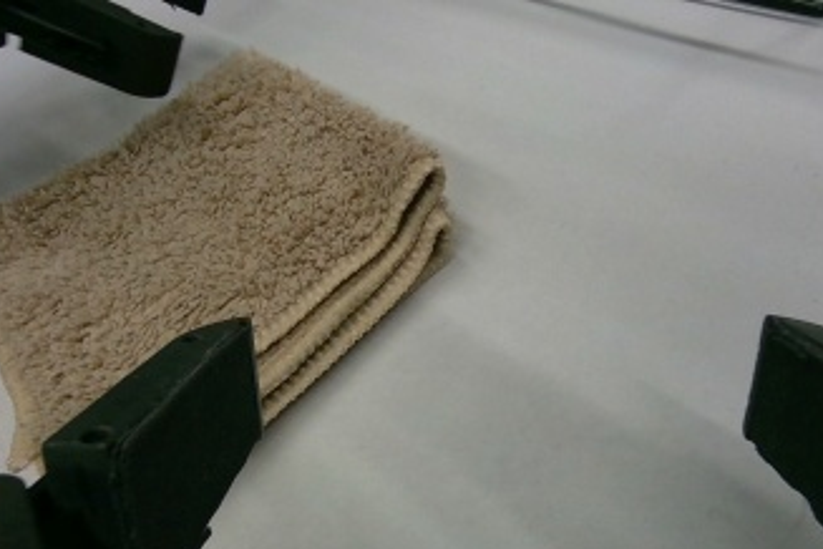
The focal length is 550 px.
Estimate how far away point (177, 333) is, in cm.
14.2
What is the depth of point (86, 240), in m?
0.174
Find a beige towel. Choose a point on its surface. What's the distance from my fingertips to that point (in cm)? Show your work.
Where the fingertips would meet: at (495, 333), depth ≈ 11.2 cm
Beige towel: at (257, 212), depth ≈ 16.2 cm
Ahead = object depth - fingertip depth = 16.2 - 11.2 = 5.0 cm
Right of the fingertips ≈ -6.6 cm
Down from the fingertips ≈ -3.3 cm
Total distance = √(ahead² + right² + down²) = √(5.0² + (-6.6)² + (-3.3)²) = 8.9 cm
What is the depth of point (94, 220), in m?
0.177
